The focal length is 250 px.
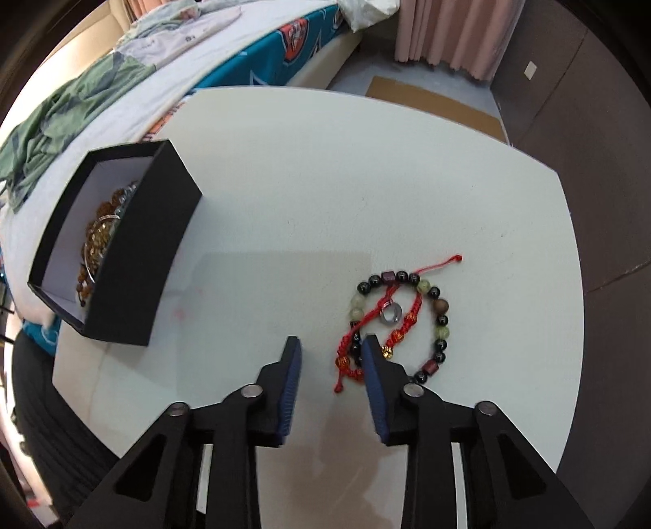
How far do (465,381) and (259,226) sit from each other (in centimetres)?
16.0

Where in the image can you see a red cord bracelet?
[366, 321]

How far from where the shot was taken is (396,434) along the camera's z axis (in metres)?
0.06

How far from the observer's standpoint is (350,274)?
5.71 inches

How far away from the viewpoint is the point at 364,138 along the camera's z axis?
0.18 meters

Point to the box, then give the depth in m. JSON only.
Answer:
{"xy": [138, 260], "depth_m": 0.111}

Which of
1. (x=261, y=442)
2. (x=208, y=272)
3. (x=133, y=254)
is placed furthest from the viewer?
(x=208, y=272)

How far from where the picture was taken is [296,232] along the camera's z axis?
0.15 m

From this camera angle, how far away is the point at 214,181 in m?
0.17

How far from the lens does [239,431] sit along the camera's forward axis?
0.192 feet

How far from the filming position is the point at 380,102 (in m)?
0.20

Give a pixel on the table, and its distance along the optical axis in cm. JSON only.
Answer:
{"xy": [325, 183], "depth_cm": 16.5}

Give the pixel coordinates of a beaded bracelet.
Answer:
[441,321]

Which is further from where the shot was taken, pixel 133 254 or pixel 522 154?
pixel 522 154

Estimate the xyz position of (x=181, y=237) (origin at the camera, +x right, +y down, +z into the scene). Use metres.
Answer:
(-0.102, -0.030, 0.151)

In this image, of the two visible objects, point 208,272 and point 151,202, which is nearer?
point 151,202

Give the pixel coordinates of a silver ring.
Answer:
(391, 315)

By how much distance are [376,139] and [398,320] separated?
144 millimetres

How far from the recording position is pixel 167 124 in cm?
19.4

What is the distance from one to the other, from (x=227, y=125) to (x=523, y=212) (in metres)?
0.28

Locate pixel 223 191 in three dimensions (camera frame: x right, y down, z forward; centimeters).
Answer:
(-7.6, -6.4, 16.3)

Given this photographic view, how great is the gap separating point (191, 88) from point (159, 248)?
0.27 m
